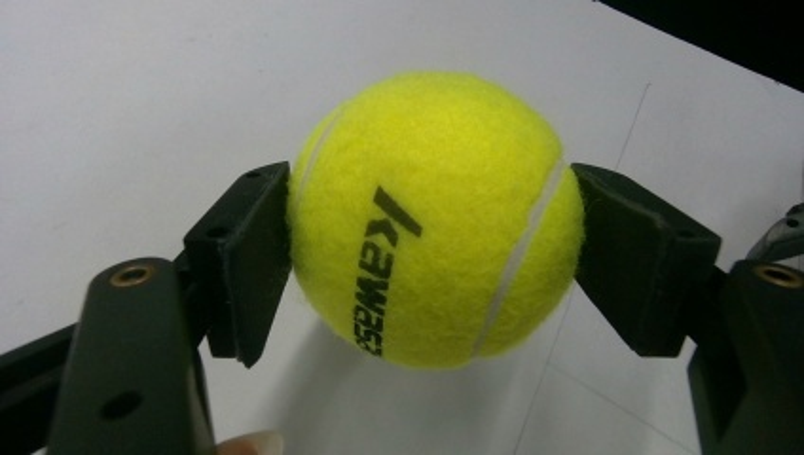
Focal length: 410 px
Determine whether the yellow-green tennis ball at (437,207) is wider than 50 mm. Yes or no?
Yes

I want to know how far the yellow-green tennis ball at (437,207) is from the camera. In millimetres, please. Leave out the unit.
75

